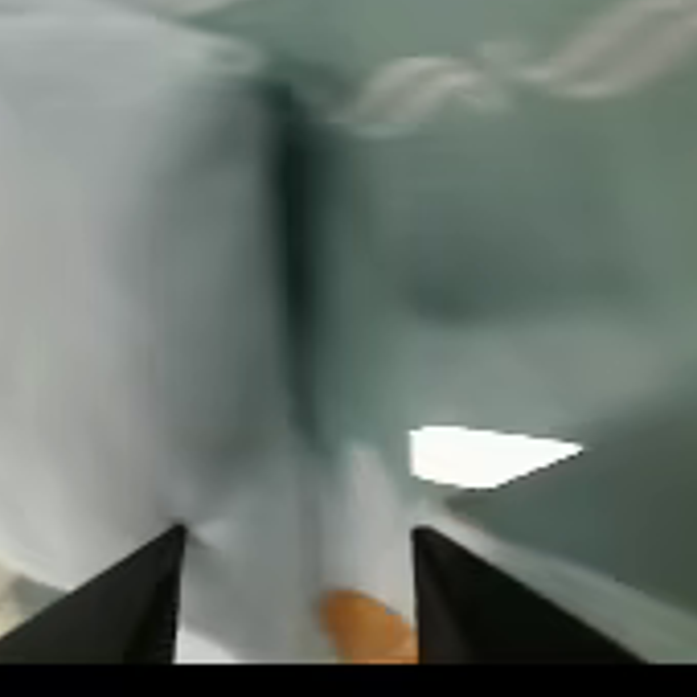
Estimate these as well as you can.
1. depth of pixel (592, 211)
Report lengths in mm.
About 115 mm.
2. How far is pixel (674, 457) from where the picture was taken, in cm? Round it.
About 12 cm.
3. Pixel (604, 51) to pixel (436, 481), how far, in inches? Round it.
About 3 in.
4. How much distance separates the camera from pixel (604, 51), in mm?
About 105 mm.
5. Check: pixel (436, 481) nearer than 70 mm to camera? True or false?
False.
